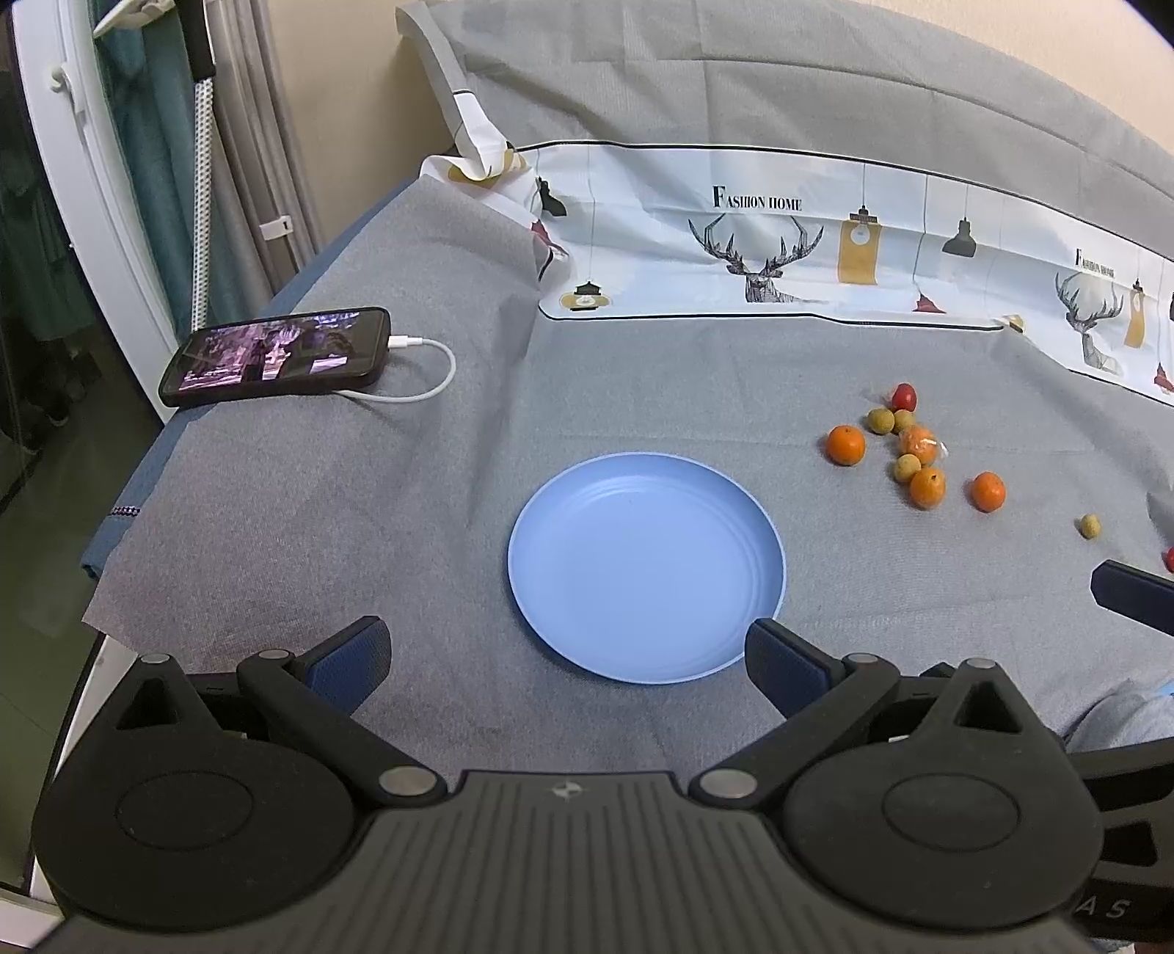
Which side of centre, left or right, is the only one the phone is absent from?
right
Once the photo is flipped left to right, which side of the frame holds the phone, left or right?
right
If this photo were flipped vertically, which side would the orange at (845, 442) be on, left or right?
right
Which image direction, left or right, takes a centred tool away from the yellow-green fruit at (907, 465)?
left
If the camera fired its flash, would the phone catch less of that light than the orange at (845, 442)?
no
